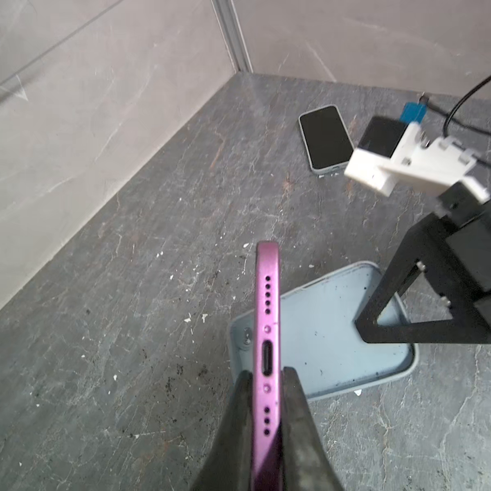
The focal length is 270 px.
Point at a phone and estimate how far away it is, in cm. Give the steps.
Location: (324, 134)
Edge pixels: (305, 146), (347, 132)
Size in the image = sqrt((347 - 305)^2 + (146 - 132)^2) = 44 px
Real size: about 7.3 cm
Distance from the camera = focal length * real size / size in the image = 270 * 7.3 / 44 = 44.8 cm
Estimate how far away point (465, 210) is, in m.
0.12
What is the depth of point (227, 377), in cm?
31.9
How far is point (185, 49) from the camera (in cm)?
62.2
